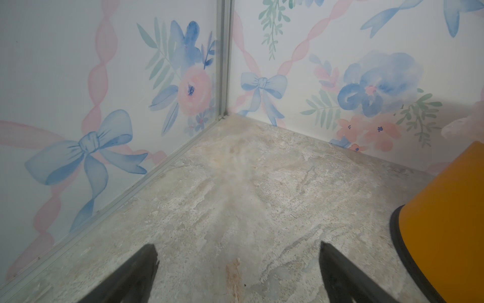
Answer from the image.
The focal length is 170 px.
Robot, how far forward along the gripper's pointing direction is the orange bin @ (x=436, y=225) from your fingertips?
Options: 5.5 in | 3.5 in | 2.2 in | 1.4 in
3.5 in
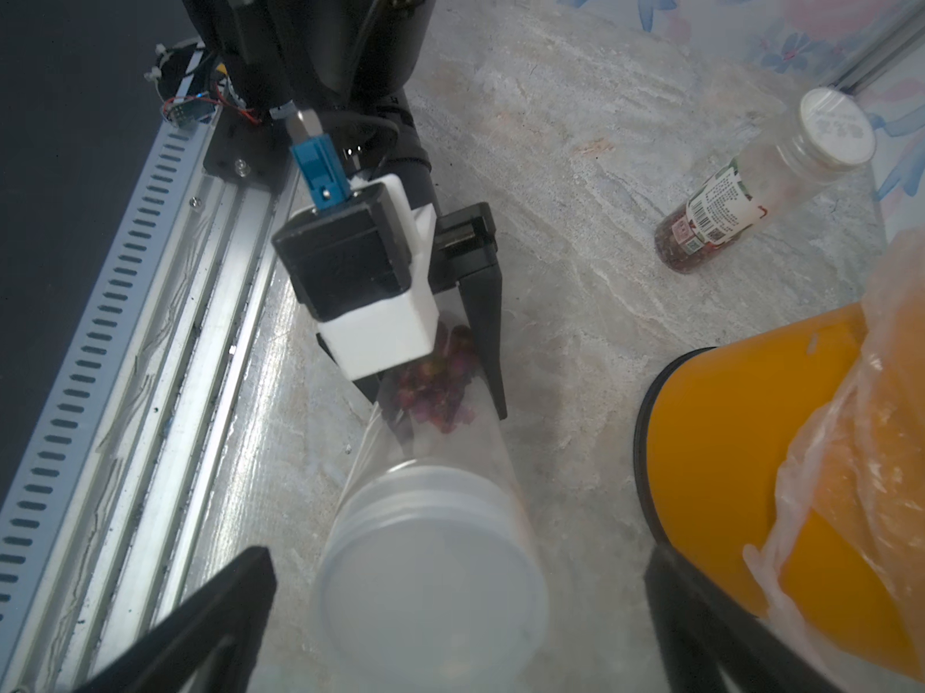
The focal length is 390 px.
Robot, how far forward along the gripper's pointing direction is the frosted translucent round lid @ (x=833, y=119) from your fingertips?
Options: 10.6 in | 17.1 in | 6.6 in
10.6 in
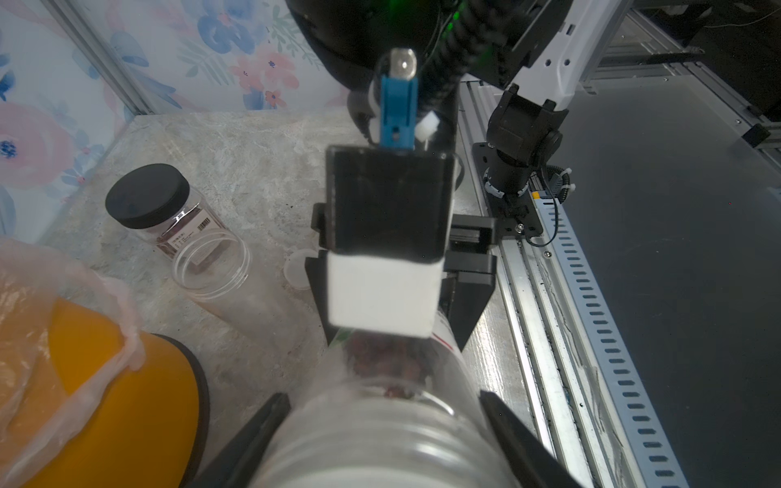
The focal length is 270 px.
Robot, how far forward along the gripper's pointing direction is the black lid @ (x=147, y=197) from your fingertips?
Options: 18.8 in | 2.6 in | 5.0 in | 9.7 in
9.7 in
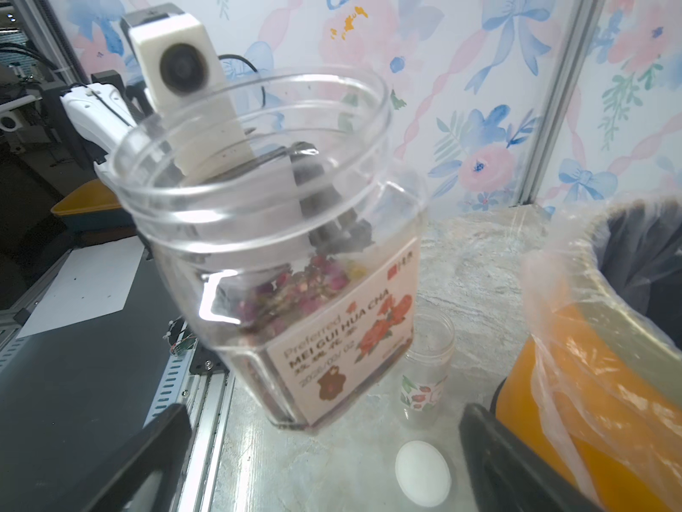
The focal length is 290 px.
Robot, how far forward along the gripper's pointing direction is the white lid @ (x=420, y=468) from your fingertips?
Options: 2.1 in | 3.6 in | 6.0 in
6.0 in
